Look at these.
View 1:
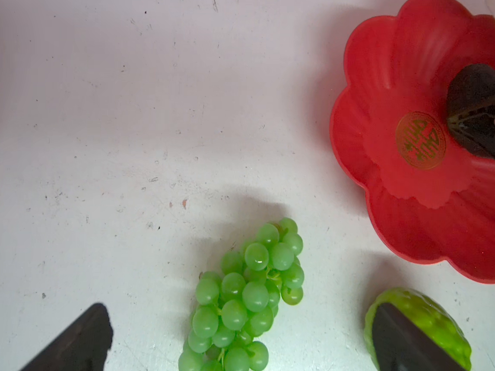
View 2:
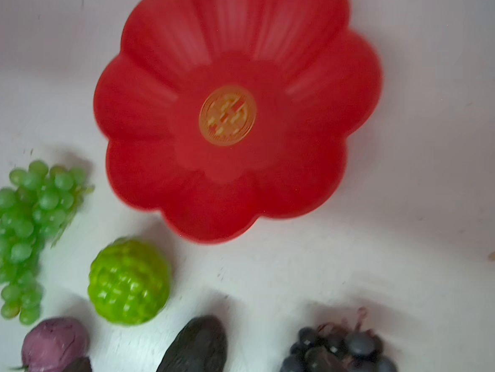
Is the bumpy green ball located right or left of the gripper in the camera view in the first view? right
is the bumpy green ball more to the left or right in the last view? left
